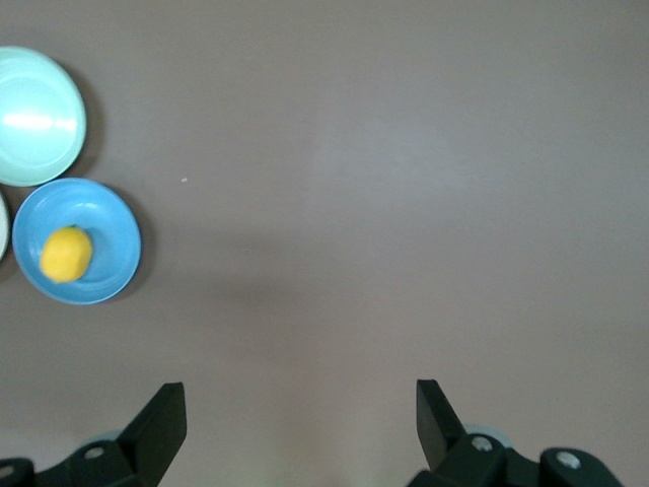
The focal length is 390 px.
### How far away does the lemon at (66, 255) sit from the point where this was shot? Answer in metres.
0.569m

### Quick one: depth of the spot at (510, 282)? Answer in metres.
0.628m

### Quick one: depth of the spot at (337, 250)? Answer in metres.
0.624m

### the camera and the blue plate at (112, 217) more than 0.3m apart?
yes

